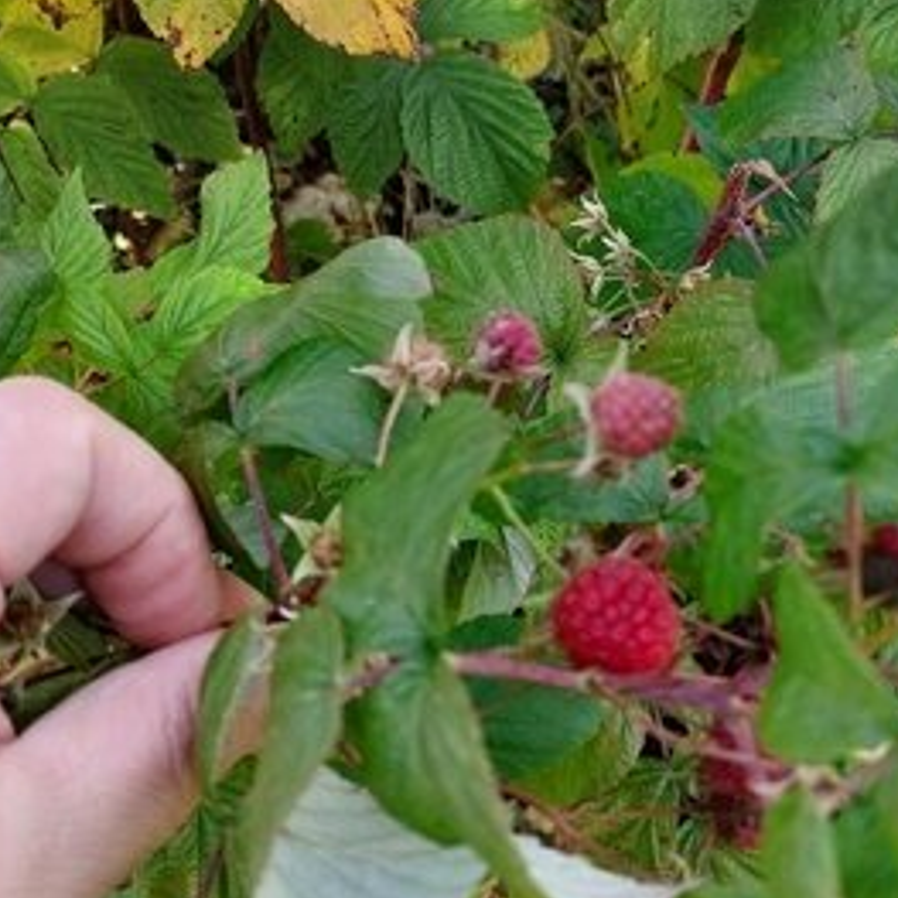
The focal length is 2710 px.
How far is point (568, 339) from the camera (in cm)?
56.1
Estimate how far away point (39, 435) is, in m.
0.497
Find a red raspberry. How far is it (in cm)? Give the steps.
Position in the image: (619, 619)
Edge pixels: (561, 592), (677, 647)
Apparent size = √((677 − 561)² + (647 − 592)²) = 128 px
Physical size ≈ 1.9 cm
Distance = focal length × physical size ÷ apparent size = 2710 × 1.9 ÷ 128 = 40.2 cm
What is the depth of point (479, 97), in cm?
76.4
